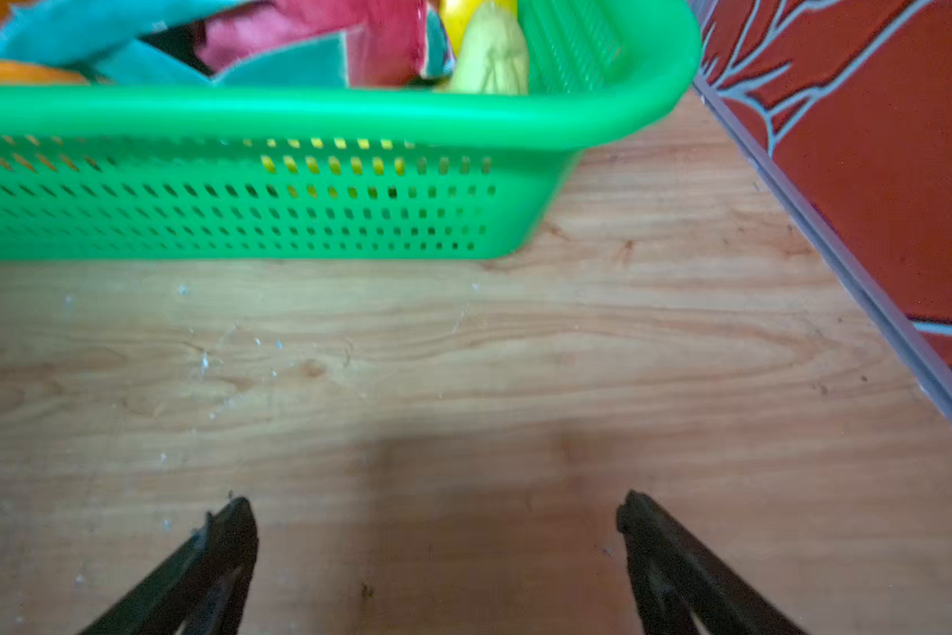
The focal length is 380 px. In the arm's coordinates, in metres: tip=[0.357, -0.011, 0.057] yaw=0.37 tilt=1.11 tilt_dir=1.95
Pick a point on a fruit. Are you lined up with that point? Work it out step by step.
Fruit: pixel (320, 7)
Spot straight below the gripper: (436, 538)
Error right in the image ≈ -0.048 m
Error up in the image ≈ 0.172 m
Image right, in the arm's axes = (cos(yaw), sin(yaw)) = (cos(0.37), sin(0.37)) = (0.932, 0.362)
Image up, in the arm's axes = (-sin(yaw), cos(yaw)) = (-0.362, 0.932)
Move = error right × image right + error up × image up = -0.048 × (0.932, 0.362) + 0.172 × (-0.362, 0.932) = (-0.107, 0.143) m
Goal = tip + move = (0.357, -0.011) + (-0.107, 0.143) = (0.250, 0.132) m
Length of the move = √((-0.107)² + 0.143²) = 0.179 m
Lined up (within 0.02 m)? 0.179 ≥ 0.02, so no
